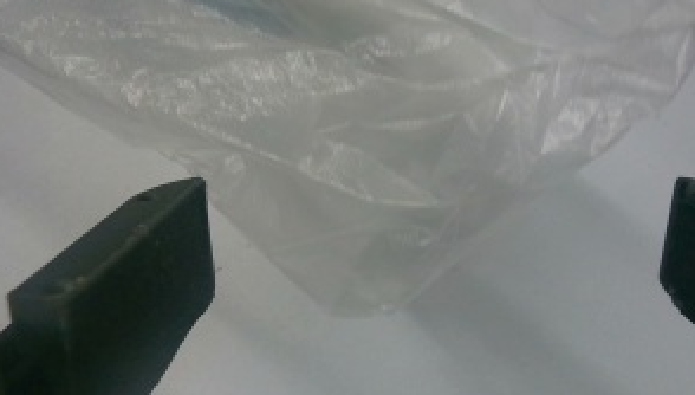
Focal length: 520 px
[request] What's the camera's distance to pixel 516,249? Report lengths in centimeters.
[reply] 24.7 cm
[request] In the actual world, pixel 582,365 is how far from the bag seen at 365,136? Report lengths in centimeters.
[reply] 14.5 cm
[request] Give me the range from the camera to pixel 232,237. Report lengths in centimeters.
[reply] 26.3 cm
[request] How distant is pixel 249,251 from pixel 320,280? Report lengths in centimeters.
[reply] 3.8 cm
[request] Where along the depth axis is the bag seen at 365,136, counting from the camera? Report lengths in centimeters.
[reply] 24.8 cm
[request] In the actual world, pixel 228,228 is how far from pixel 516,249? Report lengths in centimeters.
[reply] 14.3 cm
